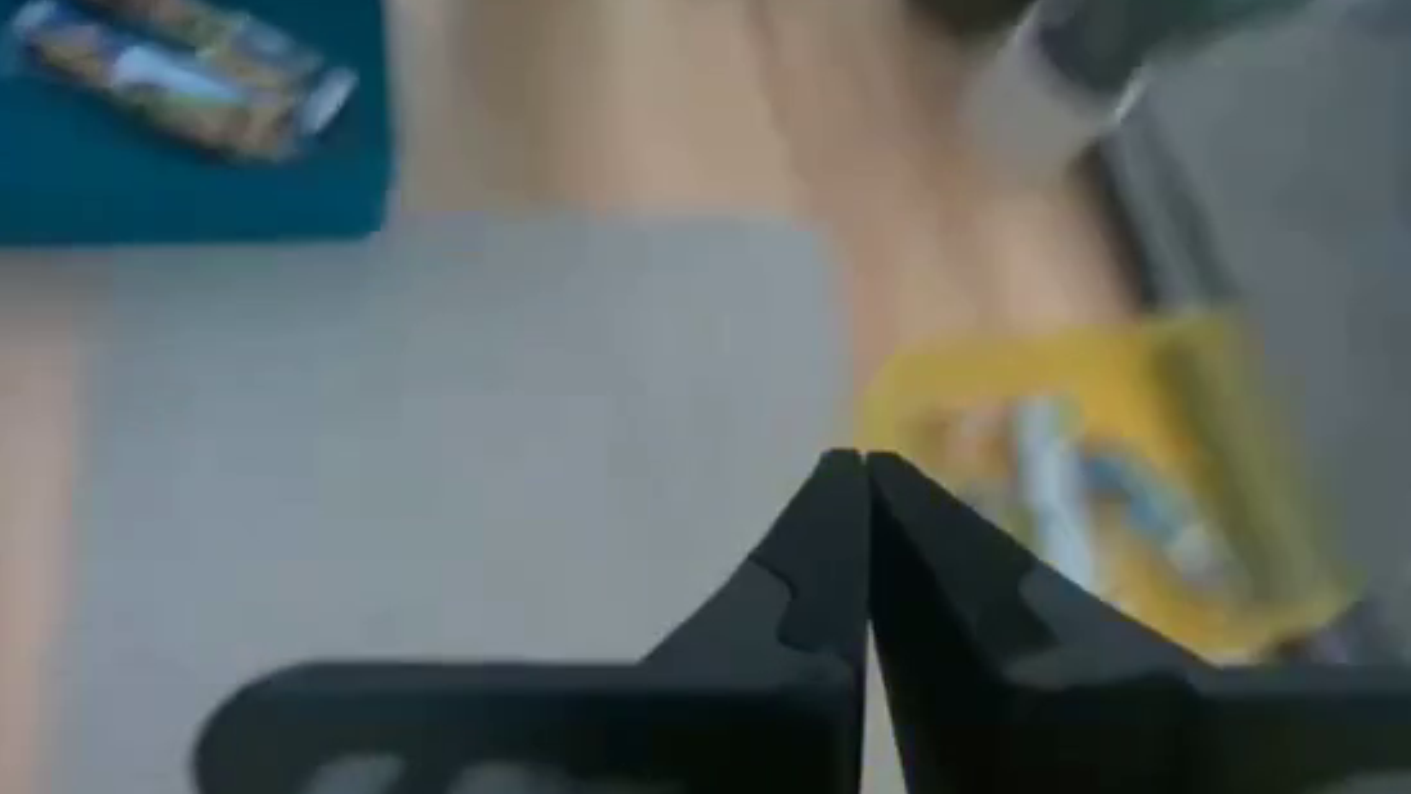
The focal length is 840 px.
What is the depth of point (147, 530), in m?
0.33
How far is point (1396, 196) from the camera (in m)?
0.72
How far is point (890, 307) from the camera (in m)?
0.50
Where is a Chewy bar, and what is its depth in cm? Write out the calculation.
Pixel: (232, 119)
Endpoints: (141, 117), (169, 50)
Apparent span = sqrt((169 - 141)^2 + (117 - 50)^2) = 73 px
Actual span ≈ 3.2 cm
Distance from the camera = focal length * actual span / apparent span = 840 * 3.2 / 73 = 36.8 cm
